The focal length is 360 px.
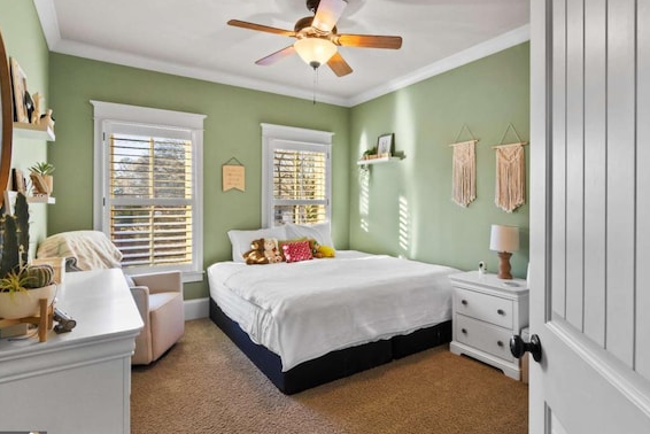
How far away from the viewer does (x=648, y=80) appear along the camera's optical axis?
1.48ft

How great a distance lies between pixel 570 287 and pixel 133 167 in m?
3.97

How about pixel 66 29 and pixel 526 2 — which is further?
pixel 66 29

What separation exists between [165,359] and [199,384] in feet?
1.85

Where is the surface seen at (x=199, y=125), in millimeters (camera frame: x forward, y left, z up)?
(4066, 1391, 1018)

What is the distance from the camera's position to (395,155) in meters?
4.41

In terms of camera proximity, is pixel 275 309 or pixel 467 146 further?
pixel 467 146

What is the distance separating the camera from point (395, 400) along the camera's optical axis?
2.32 m

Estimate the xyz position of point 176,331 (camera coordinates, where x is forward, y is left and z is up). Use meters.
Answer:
(3.17, 1.26, -0.97)

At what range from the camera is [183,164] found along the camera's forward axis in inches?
158

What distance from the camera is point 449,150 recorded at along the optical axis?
374 cm

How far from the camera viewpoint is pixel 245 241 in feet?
13.6

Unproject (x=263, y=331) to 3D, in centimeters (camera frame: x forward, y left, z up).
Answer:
(255, 42, -80)

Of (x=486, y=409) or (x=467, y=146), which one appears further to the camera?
(x=467, y=146)

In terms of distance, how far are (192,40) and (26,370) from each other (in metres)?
3.04

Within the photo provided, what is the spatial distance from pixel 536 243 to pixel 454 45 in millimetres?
3048

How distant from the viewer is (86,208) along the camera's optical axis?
3576 mm

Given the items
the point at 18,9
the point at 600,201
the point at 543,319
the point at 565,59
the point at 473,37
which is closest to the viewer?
the point at 600,201

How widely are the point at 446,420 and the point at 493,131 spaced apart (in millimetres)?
2480

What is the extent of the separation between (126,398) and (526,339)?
2.31 metres

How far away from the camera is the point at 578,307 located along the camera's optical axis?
0.68m

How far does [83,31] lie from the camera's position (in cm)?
319

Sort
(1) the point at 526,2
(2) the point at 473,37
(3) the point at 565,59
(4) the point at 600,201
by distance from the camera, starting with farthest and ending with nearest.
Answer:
(2) the point at 473,37, (1) the point at 526,2, (3) the point at 565,59, (4) the point at 600,201
